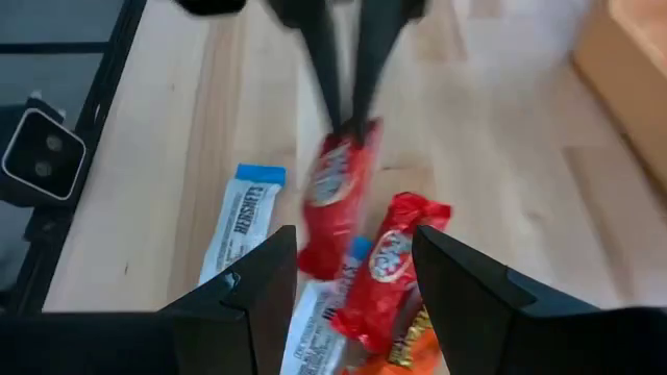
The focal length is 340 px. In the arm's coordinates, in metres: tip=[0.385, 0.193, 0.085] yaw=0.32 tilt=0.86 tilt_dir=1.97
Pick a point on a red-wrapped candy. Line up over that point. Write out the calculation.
Red-wrapped candy: at (362, 321)
Spot straight below the gripper: (364, 288)
Error right in the picture ≈ -0.002 m
Error up in the picture ≈ -0.015 m
Picture right, in the arm's axes = (cos(yaw), sin(yaw)) = (cos(0.32), sin(0.32)) = (0.949, 0.315)
Picture up, in the arm's axes = (-sin(yaw), cos(yaw)) = (-0.315, 0.949)
Move = error right · picture right + error up · picture up = -0.002 · (0.949, 0.315) + (-0.015) · (-0.315, 0.949) = (0.003, -0.015) m
Target = tip + move = (0.385, 0.193) + (0.003, -0.015) = (0.388, 0.178) m
Length of the move = √(0.003² + (-0.015)²) = 0.015 m
Lined up before moving (within 0.02 m)? 0.015 < 0.02, so yes
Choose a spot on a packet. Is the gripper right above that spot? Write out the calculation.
Packet: at (346, 161)
Spot straight below the gripper: (364, 288)
Error right in the picture ≈ -0.005 m
Error up in the picture ≈ 0.039 m
Picture right, in the arm's axes = (cos(yaw), sin(yaw)) = (cos(0.32), sin(0.32)) = (0.949, 0.315)
Picture up, in the arm's axes = (-sin(yaw), cos(yaw)) = (-0.315, 0.949)
Move = error right · picture right + error up · picture up = -0.005 · (0.949, 0.315) + 0.039 · (-0.315, 0.949) = (-0.017, 0.035) m
Target = tip + move = (0.385, 0.193) + (-0.017, 0.035) = (0.368, 0.228) m
Length of the move = √((-0.017)² + 0.035²) = 0.039 m
Lined up (within 0.02 m)? 0.039 ≥ 0.02, so no
